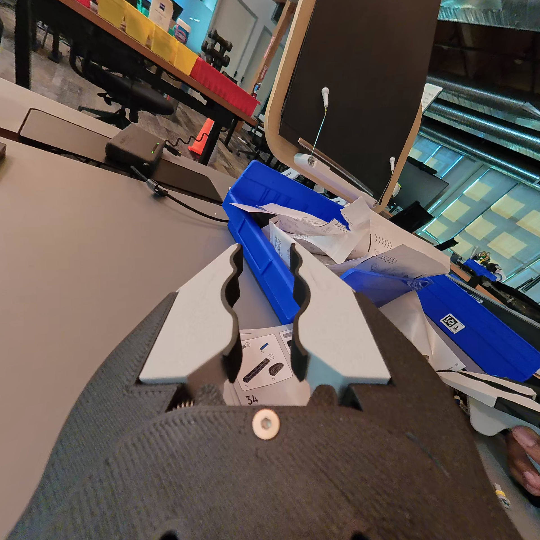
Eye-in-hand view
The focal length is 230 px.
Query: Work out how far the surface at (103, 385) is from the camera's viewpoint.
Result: It's roughly 6.1cm from the lens.
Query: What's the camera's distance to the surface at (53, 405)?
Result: The surface at (53, 405) sits about 11.3cm away.
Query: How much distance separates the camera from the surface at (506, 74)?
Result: I'd estimate 344.0cm.
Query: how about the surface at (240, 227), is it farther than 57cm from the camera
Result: No.
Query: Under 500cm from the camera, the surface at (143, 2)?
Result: Yes.
